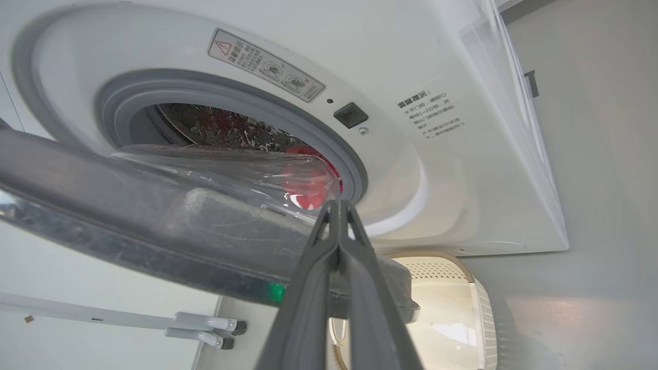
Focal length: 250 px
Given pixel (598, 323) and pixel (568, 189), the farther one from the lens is pixel (568, 189).
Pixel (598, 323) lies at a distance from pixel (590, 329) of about 13 millimeters.
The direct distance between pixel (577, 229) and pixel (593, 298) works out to 103 millimeters.
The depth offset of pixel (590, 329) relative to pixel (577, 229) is -63 millimeters.
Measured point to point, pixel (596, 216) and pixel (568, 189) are 59 millimeters apart.
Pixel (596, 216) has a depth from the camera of 377 millimeters.
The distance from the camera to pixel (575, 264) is 368 millimeters.
